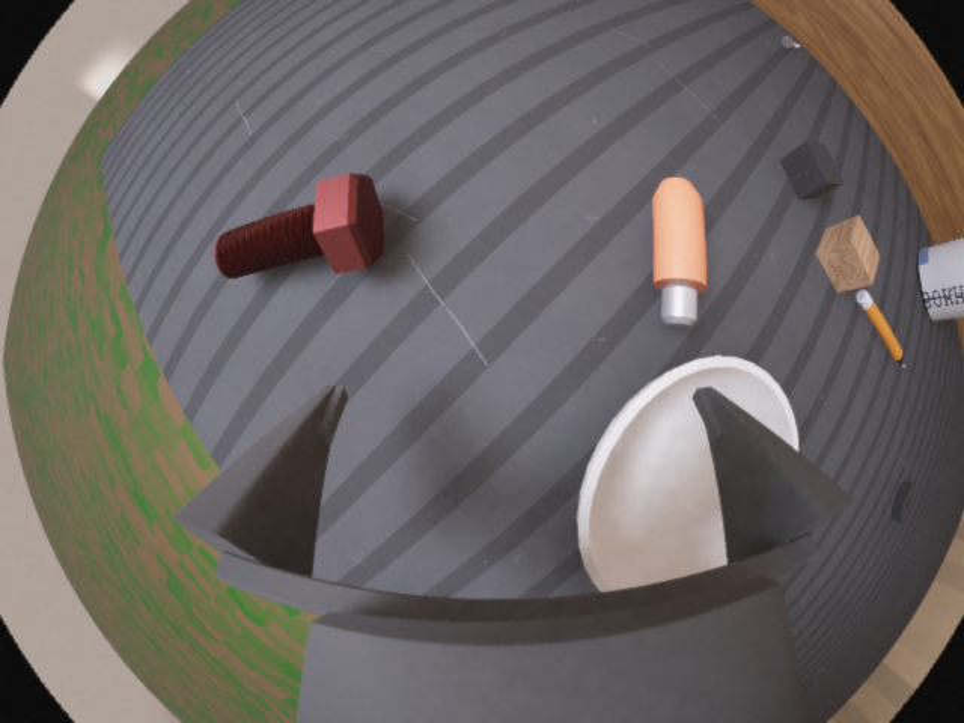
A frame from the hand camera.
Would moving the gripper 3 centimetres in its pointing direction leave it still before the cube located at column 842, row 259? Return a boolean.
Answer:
True
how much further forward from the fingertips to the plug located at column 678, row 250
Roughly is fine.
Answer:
4 centimetres
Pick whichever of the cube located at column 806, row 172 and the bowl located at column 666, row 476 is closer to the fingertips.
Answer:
The bowl
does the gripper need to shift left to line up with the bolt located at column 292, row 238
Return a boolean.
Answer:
True
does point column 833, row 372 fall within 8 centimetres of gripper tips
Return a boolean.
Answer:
False
